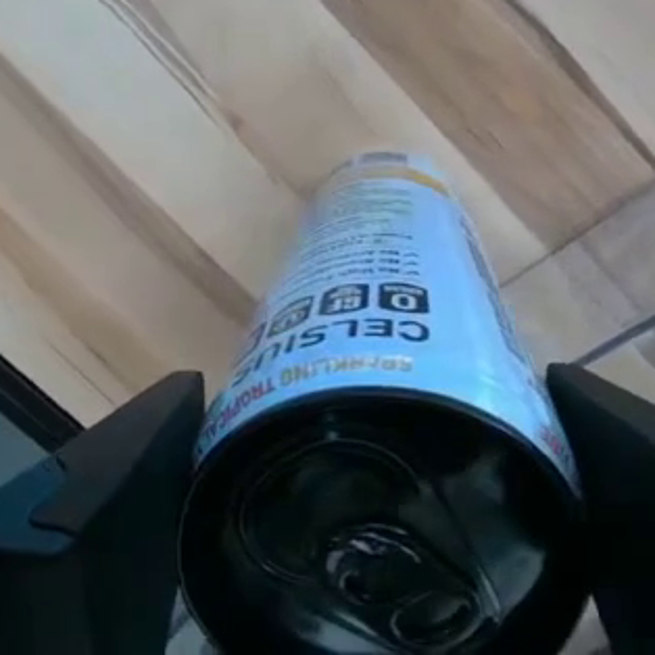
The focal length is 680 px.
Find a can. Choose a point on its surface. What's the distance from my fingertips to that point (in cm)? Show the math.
Where the fingertips would meet: pixel (377, 396), depth ≈ 10.9 cm
Can: pixel (378, 532), depth ≈ 8.5 cm
Ahead = object depth − fingertip depth = 8.5 − 10.9 = -2.4 cm
Right of the fingertips ≈ -0.2 cm
Down from the fingertips ≈ 1.3 cm
Distance = √(ahead² + right² + down²) = √((-2.4)² + (-0.2)² + 1.3²) = 2.7 cm
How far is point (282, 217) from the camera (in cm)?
22.3
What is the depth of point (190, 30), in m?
0.204
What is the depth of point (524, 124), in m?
0.208
